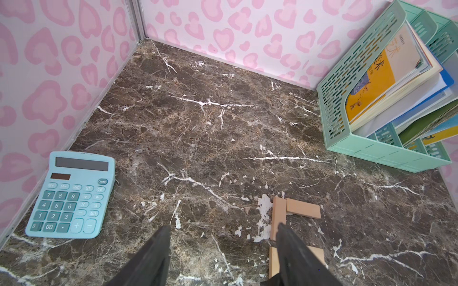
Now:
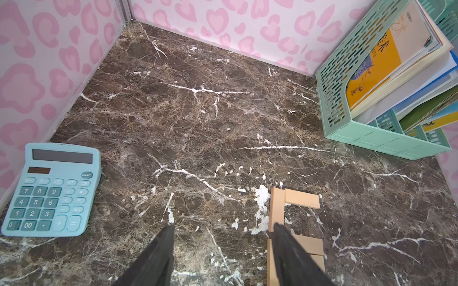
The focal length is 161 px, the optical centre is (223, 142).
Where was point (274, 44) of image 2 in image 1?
[276, 60]
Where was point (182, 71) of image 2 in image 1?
[190, 85]
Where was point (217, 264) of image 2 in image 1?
[220, 269]
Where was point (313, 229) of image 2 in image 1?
[314, 239]
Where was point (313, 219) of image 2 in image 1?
[314, 228]
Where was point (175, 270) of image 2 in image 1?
[181, 274]
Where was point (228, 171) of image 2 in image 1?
[232, 181]
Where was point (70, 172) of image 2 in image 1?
[87, 179]
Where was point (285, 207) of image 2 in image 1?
[287, 216]
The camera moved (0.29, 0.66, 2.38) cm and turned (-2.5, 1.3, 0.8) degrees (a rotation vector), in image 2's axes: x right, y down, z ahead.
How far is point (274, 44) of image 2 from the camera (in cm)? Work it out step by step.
Same point in image 1: (276, 60)
Lens distortion: small, but non-square pixels can throw off triangulation
Estimated depth ≈ 53.1 cm
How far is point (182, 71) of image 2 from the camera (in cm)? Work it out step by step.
Same point in image 1: (190, 85)
Lens distortion: small
Without the rotation = (190, 85) rotated by (2.5, -1.3, -0.8) degrees = (185, 77)
Disparity in y = 77 - 71 = 6 px, too small to triangulate
Estimated depth ≈ 46.6 cm
